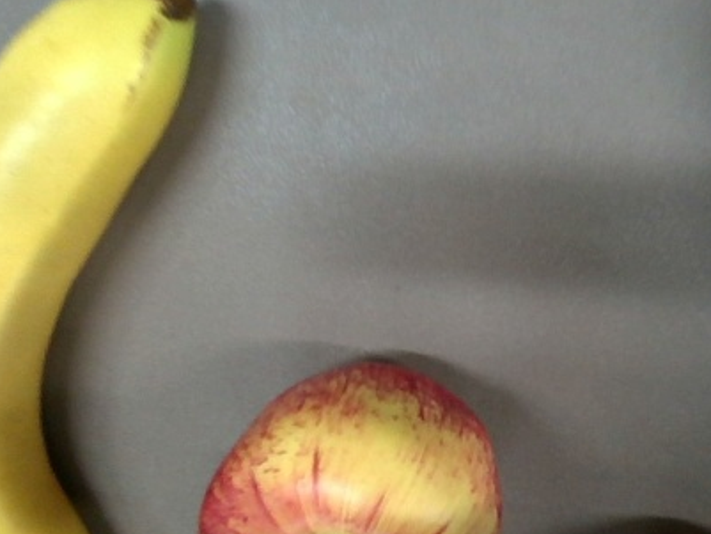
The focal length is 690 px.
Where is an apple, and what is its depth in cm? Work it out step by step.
Pixel: (351, 524)
Edges: (199, 526), (500, 526)
Size in the image = 500 - 199 = 301 px
Real size ≈ 6.7 cm
Distance = focal length × real size / size in the image = 690 × 6.7 / 301 = 15.4 cm
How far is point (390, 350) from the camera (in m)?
0.199
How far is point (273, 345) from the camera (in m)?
0.201
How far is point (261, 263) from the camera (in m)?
0.196
